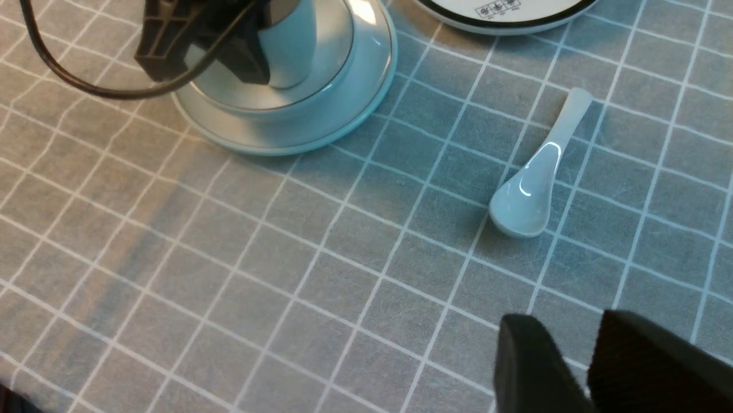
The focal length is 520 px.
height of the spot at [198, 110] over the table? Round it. 2cm
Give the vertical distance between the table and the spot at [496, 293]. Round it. 0cm
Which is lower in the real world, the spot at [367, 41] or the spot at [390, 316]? the spot at [390, 316]
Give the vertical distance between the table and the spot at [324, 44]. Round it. 5cm
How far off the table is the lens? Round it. 34cm
